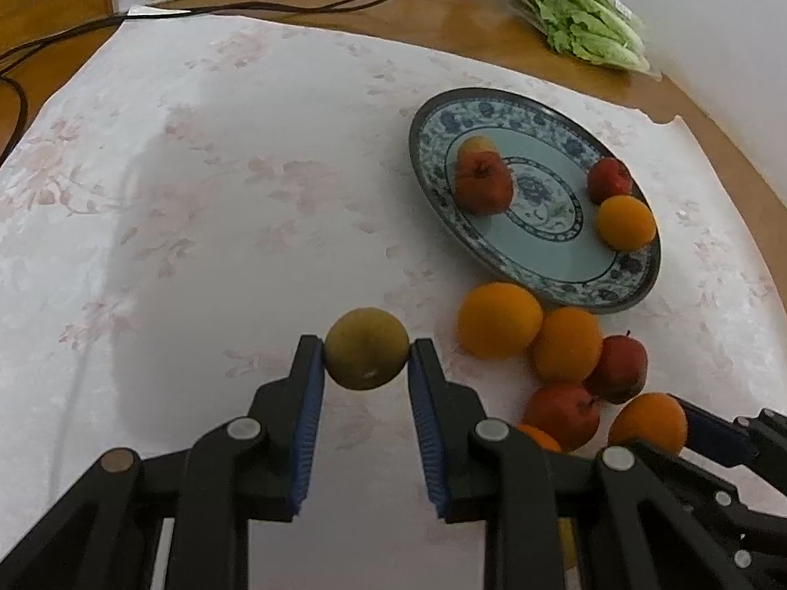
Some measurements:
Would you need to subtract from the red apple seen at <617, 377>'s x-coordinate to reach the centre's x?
yes
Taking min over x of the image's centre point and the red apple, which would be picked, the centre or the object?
the centre
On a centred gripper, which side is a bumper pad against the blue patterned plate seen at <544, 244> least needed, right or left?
left
